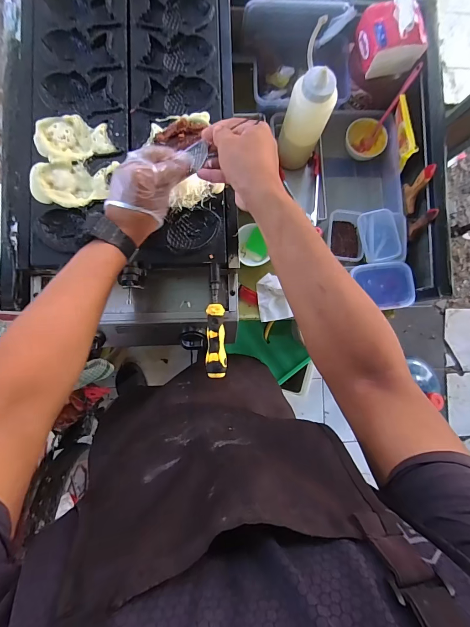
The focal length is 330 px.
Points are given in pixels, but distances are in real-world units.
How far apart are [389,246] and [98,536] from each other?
0.69 meters

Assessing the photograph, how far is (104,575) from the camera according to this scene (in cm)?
18.8

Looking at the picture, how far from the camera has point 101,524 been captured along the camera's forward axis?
250mm

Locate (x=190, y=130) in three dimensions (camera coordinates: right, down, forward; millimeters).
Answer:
(-74, -302, 537)

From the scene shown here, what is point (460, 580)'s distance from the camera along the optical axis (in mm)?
186

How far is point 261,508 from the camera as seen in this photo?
0.698 feet

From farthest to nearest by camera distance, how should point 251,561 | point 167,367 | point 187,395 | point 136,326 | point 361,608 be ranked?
point 167,367
point 136,326
point 187,395
point 251,561
point 361,608

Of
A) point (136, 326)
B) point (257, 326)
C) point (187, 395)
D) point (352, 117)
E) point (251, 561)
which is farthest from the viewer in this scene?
point (257, 326)

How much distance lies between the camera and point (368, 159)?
0.76m

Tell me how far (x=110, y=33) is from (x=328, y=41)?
423 mm

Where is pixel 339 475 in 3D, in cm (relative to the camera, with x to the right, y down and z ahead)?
(8.5, 13.2, 26.4)

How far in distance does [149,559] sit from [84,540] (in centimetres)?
6.4

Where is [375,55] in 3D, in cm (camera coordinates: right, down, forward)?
(26.5, -48.5, 61.2)

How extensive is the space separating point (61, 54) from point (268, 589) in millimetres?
765

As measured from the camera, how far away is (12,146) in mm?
557

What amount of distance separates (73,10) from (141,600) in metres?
0.80

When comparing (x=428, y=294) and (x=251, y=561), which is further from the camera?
(x=428, y=294)

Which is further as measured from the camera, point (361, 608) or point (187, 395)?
point (187, 395)

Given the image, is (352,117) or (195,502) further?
(352,117)

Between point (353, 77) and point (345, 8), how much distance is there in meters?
0.12

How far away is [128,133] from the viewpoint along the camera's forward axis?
546mm

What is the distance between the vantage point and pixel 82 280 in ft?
1.23

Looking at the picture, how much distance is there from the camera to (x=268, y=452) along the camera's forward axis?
294 mm
